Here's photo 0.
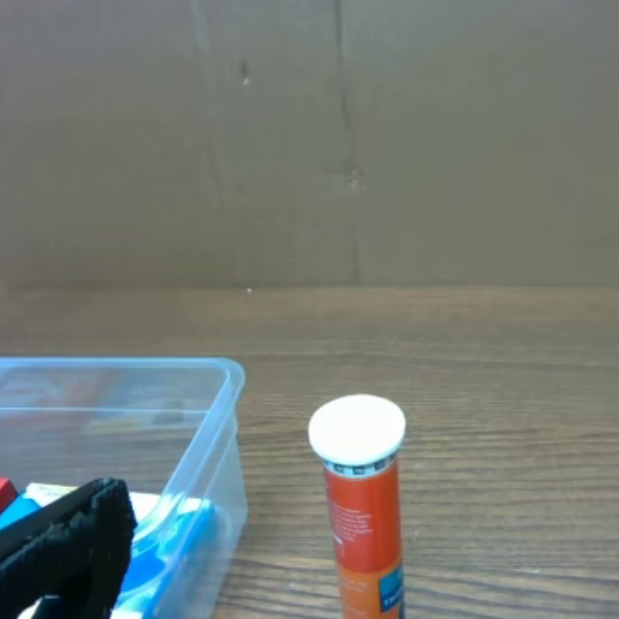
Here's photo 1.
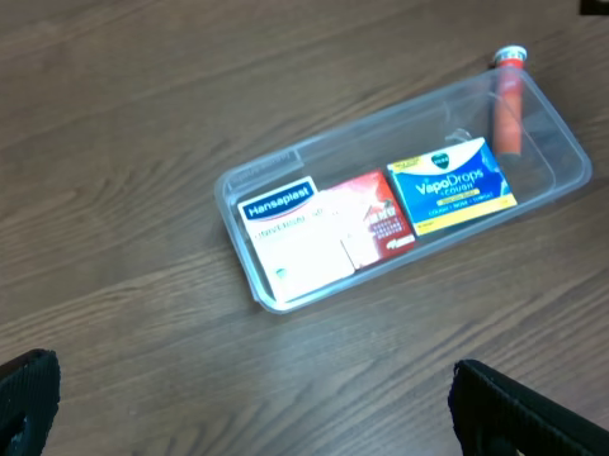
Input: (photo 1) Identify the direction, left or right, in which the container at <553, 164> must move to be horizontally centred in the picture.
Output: left
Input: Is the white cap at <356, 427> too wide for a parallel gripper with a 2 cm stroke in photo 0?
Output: yep
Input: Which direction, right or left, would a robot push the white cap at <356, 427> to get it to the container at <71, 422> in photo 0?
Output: left
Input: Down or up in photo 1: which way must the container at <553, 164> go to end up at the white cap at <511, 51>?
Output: up
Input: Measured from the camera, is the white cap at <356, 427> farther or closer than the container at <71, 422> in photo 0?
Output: closer
